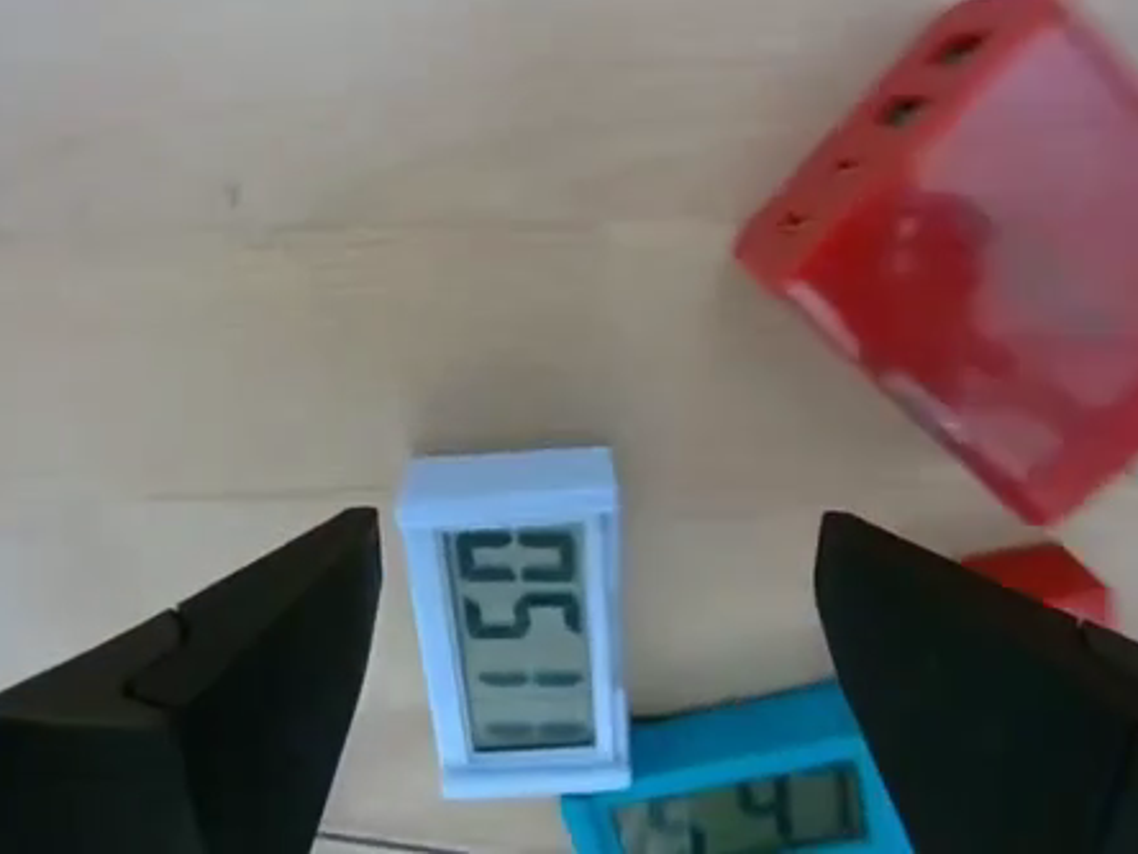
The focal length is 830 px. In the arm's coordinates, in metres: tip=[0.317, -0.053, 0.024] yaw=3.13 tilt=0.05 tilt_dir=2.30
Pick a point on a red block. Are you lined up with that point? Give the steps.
Red block: at (1036, 255)
Going straight down, the gripper lands at: (578, 476)
Offset right in the picture ~ 0.054 m
Offset up in the picture ~ 0.038 m
Picture right, in the arm's axes = (cos(yaw), sin(yaw)) = (cos(3.13), sin(3.13)) = (-1.000, 0.012)
Picture up, in the arm's axes = (-sin(yaw), cos(yaw)) = (-0.012, -1.000)
Move = offset right * picture right + offset up * picture up = 0.054 * (-1.000, 0.012) + 0.038 * (-0.012, -1.000) = (-0.054, -0.037) m
Target = tip + move = (0.317, -0.053) + (-0.054, -0.037) = (0.263, -0.090) m
Length of the move = sqrt((-0.054)**2 + (-0.037)**2) = 0.065 m
Lined up (within 0.02 m)? 0.065 >= 0.02, so no
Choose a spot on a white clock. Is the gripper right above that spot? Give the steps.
White clock: at (511, 621)
Going straight down, the gripper lands at: (578, 476)
Offset right in the picture ~ -0.011 m
Offset up in the picture ~ -0.025 m
Picture right, in the arm's axes = (cos(yaw), sin(yaw)) = (cos(3.13), sin(3.13)) = (-1.000, 0.012)
Picture up, in the arm's axes = (-sin(yaw), cos(yaw)) = (-0.012, -1.000)
Move = offset right * picture right + offset up * picture up = -0.011 * (-1.000, 0.012) + (-0.025) * (-0.012, -1.000) = (0.011, 0.025) m
Target = tip + move = (0.317, -0.053) + (0.011, 0.025) = (0.328, -0.028) m
Length of the move = sqrt(0.011**2 + 0.025**2) = 0.027 m
Lined up (within 0.02 m)? 0.027 >= 0.02, so no
